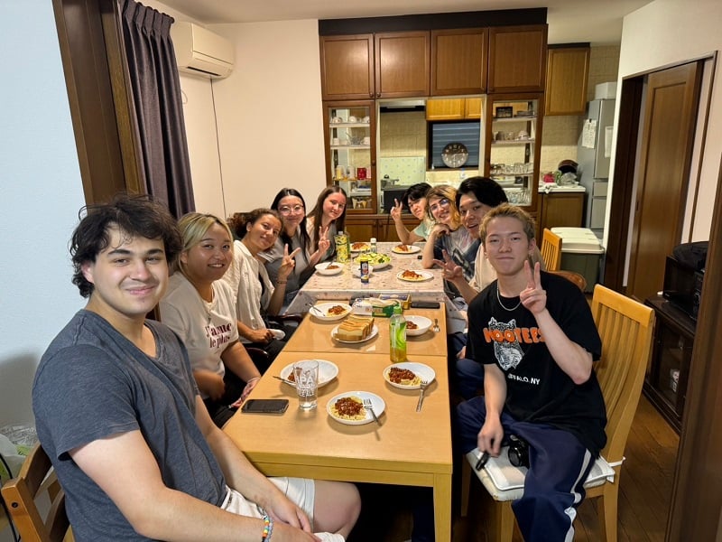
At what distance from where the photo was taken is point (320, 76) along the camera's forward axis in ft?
14.1

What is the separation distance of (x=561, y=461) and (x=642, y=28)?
3899 mm

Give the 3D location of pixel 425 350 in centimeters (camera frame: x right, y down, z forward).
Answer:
(25, 31, 185)

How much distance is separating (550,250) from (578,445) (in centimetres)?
170

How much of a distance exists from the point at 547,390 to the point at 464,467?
0.48 m

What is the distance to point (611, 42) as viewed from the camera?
5305 millimetres

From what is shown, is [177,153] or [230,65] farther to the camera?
[230,65]

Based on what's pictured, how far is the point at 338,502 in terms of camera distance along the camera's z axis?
1422 millimetres

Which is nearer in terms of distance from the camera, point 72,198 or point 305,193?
point 72,198

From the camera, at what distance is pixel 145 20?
3197mm

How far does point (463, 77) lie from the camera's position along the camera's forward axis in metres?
4.16

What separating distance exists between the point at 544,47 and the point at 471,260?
238 centimetres

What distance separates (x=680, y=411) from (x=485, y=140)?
274 centimetres

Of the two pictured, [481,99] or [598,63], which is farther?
[598,63]

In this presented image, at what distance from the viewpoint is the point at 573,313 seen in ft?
5.00

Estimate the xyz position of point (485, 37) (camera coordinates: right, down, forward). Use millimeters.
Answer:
(1058, -1989, 4074)

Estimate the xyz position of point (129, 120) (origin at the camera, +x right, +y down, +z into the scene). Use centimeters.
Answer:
(-71, -46, 146)

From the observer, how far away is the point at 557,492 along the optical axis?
1.34 meters

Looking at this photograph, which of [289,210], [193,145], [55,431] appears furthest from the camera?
[193,145]

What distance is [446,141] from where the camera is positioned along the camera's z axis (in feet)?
16.6

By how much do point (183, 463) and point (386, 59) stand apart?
153 inches

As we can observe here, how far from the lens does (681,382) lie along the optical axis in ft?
7.88

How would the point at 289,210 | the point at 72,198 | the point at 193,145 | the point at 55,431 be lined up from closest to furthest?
the point at 55,431, the point at 72,198, the point at 289,210, the point at 193,145
